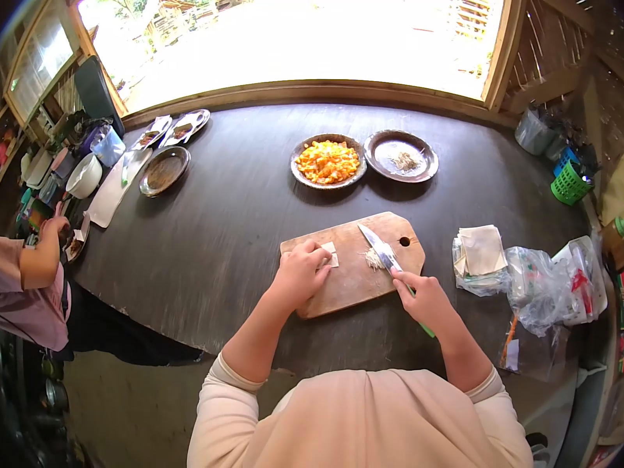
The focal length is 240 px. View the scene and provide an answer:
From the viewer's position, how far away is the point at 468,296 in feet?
1.30

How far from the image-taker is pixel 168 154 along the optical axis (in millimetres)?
651

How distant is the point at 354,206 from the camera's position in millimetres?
522

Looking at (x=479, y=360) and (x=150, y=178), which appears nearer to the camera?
(x=479, y=360)

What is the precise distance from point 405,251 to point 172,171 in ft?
2.25

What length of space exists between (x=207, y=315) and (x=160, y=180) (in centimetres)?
45.0

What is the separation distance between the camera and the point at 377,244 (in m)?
0.45

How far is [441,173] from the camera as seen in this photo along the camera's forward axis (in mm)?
536

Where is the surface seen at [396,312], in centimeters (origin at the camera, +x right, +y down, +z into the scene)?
(15.3, 14.2, 40.3)

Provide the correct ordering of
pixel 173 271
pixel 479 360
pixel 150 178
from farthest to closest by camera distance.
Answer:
1. pixel 150 178
2. pixel 173 271
3. pixel 479 360

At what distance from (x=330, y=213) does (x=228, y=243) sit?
0.775 feet

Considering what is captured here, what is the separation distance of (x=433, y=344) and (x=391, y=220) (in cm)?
26.2

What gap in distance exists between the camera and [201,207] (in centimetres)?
56.8

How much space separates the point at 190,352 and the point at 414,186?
60.96 inches

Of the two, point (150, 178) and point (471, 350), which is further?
point (150, 178)

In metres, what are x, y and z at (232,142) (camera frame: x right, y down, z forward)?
(-0.242, -0.275, 0.668)

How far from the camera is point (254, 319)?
1.153 ft

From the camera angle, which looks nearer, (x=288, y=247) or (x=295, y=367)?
(x=295, y=367)

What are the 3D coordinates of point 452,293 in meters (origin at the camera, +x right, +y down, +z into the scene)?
(0.275, 0.119, 0.405)

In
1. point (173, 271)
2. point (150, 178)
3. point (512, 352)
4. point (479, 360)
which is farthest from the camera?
point (150, 178)

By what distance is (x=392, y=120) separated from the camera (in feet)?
2.12

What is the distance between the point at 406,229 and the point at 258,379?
1.307 feet

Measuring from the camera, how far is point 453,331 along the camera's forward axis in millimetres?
306
